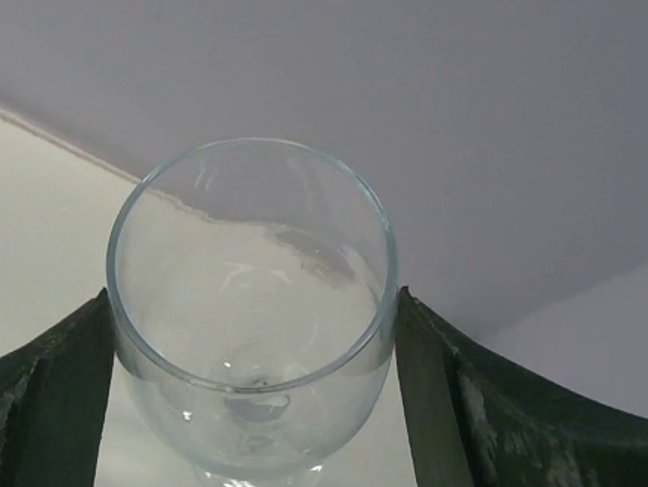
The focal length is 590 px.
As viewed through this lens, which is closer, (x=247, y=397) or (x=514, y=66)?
(x=247, y=397)

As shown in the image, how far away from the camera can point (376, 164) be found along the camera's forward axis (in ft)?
1.54

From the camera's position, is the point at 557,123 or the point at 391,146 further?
the point at 391,146

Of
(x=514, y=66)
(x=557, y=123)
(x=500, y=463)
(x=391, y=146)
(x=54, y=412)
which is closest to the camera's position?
(x=500, y=463)

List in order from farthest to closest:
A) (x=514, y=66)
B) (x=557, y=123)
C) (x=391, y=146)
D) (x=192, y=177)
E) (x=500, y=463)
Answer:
(x=391, y=146)
(x=557, y=123)
(x=514, y=66)
(x=192, y=177)
(x=500, y=463)

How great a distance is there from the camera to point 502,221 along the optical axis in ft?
1.61

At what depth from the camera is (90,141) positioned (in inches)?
20.29

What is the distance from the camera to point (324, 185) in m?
0.17

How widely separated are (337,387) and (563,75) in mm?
305

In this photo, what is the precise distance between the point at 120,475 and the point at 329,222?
0.34m

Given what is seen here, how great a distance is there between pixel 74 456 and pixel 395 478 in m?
0.47

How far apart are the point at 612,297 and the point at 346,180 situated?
1.423ft

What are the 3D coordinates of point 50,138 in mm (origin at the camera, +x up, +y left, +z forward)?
(94, 246, 509)

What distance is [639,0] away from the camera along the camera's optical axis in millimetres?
328

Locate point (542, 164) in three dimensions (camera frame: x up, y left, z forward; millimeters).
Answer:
(57, -157, 435)

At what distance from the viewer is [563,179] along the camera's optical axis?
443 millimetres

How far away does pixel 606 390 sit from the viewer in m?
0.48

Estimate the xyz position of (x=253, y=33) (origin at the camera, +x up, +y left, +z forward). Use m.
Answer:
(0.142, 0.048, 0.392)

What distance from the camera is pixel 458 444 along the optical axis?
99 millimetres

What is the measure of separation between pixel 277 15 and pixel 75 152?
0.25 m

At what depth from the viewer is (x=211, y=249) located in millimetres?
183

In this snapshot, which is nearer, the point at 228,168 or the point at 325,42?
the point at 228,168

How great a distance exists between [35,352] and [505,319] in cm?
56.1
